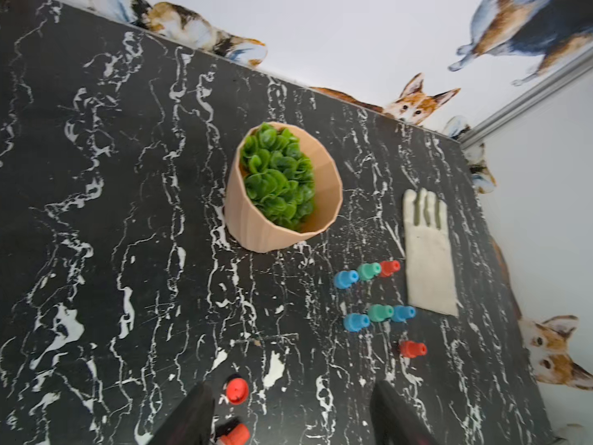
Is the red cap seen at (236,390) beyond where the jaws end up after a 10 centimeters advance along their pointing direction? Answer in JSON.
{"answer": true}
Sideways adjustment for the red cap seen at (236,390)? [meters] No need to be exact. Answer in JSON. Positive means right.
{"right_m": -0.07}
